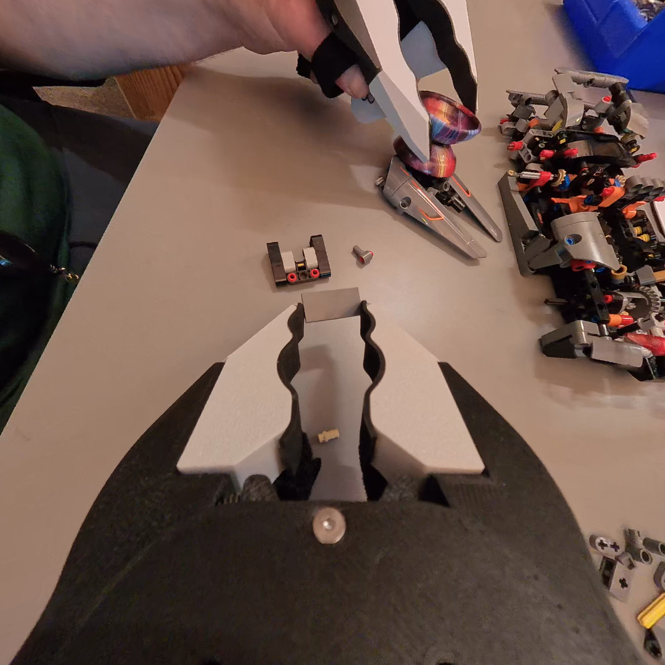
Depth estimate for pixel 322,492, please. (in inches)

Around 6.2 in.

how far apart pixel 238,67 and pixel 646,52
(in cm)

Around 43.2 cm.

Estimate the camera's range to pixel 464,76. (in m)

Around 0.204 m.

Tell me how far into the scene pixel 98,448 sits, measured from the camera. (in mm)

Around 152 mm.

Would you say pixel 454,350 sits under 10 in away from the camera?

Yes.

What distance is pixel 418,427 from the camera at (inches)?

Around 2.8 in.

